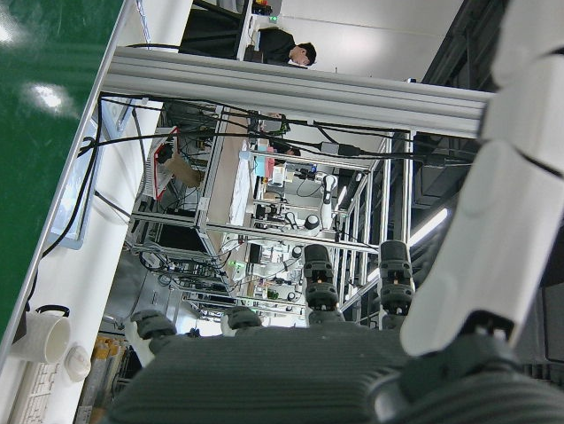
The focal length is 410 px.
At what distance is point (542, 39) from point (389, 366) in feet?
0.48

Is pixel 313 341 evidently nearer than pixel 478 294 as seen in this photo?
No

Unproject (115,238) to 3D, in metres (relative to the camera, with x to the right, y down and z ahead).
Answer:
(-0.464, 0.073, 1.146)

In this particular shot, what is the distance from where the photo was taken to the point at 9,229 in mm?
296

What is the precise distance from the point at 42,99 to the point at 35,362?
2.221ft

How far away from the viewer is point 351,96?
563 millimetres

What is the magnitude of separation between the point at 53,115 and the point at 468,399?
35.0cm

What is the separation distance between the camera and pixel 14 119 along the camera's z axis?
11.21 inches

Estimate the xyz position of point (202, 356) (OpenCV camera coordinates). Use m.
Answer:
(-0.024, 0.043, 0.123)

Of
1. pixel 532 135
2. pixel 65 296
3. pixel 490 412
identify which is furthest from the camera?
pixel 65 296

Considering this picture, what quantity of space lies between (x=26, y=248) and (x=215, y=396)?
281 millimetres

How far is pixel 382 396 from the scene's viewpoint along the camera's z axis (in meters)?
0.11

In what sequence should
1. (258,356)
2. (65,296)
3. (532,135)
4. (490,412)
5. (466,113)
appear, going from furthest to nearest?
1. (65,296)
2. (466,113)
3. (532,135)
4. (258,356)
5. (490,412)

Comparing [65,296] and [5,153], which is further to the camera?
[65,296]

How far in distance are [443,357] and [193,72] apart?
53.9 centimetres

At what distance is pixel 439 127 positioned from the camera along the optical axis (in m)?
0.56

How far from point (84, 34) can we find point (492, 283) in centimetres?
38.4

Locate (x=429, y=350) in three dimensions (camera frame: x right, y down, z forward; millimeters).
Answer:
(41, 39, 114)

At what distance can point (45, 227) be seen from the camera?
340mm

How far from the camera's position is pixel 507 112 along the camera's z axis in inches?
6.53

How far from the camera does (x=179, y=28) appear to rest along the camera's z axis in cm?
139.9

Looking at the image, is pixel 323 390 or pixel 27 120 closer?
pixel 323 390

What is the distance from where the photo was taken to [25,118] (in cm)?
29.7
